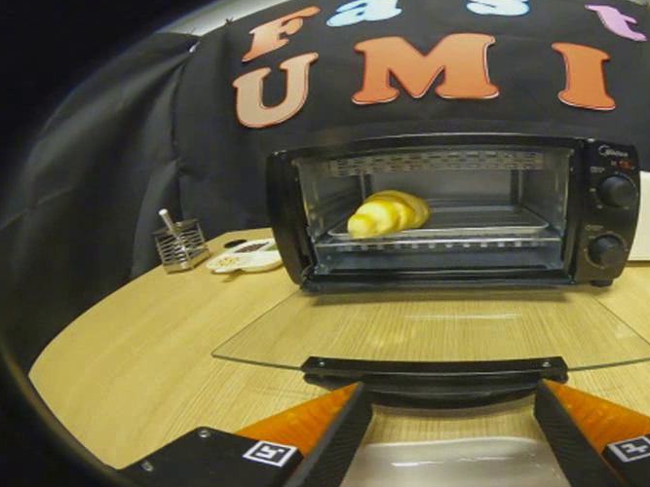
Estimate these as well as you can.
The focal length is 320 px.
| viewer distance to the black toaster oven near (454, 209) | 41.9 centimeters |
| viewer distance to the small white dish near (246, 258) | 53.8 centimeters |
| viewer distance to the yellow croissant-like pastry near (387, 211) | 29.5 centimeters |
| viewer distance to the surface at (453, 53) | 61.3 centimeters |
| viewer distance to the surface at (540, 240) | 25.3 centimeters |
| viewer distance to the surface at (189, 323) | 36.5 centimeters |
